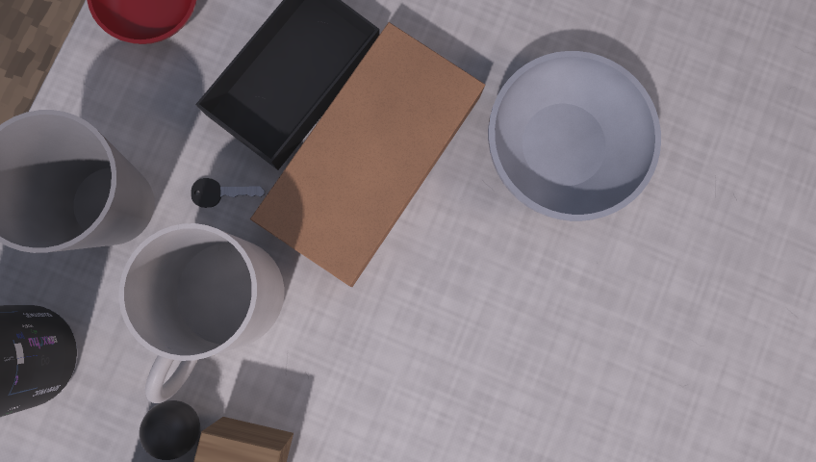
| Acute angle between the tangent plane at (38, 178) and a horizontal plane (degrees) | 82 |
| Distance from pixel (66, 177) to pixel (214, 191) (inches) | 4.1 |
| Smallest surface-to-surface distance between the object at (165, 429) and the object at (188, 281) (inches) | 0.5 |
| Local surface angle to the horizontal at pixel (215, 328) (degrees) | 0 |
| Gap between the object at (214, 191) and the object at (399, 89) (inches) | 0.4 |
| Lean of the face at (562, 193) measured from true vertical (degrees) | 64 |
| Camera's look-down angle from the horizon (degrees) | 83 |
